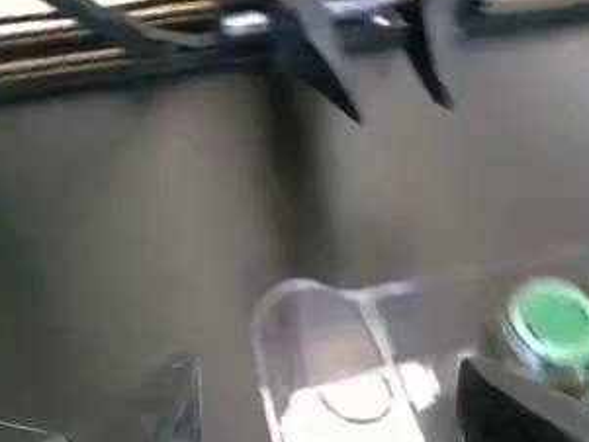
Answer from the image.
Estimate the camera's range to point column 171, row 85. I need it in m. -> 0.625 m
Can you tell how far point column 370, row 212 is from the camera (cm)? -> 51.5 cm
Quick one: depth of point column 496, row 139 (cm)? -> 57.3 cm
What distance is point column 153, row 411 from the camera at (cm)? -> 8.0 cm
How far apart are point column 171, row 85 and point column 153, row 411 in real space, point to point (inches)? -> 22.7 in
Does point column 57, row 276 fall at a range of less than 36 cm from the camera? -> no
